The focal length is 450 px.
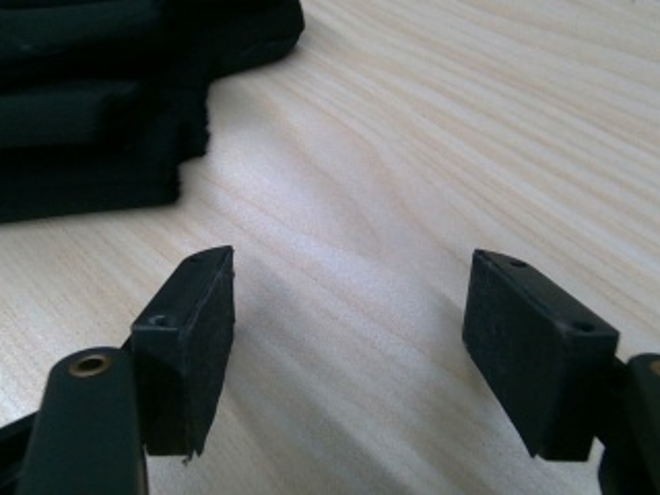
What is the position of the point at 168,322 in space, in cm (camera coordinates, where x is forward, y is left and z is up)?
(6.2, 2.3, -1.1)

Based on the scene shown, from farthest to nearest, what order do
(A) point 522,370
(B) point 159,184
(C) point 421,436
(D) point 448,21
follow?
(D) point 448,21 → (B) point 159,184 → (C) point 421,436 → (A) point 522,370

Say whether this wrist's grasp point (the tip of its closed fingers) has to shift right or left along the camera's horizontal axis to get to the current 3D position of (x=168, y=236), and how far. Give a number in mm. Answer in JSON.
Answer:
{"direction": "left", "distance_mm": 47}

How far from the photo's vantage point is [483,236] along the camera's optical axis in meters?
0.125

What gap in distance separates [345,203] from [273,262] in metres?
0.027

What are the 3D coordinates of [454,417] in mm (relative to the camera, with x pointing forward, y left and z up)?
(103, -28, -39)

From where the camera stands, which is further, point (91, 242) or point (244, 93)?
point (244, 93)

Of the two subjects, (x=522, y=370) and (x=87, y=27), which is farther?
(x=87, y=27)

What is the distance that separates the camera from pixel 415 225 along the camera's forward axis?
12.6cm

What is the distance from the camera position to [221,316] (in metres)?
0.082

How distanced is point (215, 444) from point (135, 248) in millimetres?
55

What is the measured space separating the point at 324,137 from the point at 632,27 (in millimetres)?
123

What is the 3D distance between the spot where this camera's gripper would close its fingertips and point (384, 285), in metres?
0.012

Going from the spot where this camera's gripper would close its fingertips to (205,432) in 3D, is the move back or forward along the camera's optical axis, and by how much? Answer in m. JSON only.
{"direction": "back", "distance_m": 0.041}

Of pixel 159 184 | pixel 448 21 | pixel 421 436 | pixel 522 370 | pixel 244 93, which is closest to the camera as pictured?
pixel 522 370

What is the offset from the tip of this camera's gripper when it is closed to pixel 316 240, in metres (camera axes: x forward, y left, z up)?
(0.009, 0.007, 0.008)

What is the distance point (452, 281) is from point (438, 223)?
1.7 centimetres

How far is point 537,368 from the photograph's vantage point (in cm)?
7.1

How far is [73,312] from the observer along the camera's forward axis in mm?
109

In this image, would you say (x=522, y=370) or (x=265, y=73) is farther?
(x=265, y=73)

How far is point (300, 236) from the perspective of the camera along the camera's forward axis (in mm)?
122

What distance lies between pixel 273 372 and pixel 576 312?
0.214ft

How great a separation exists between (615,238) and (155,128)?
0.134m

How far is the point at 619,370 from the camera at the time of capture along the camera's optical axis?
6.6cm

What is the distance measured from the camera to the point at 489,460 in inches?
3.92

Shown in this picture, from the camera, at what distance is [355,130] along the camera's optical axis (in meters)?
0.140

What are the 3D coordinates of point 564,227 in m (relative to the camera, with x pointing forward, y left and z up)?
(0.128, -0.065, 0.005)
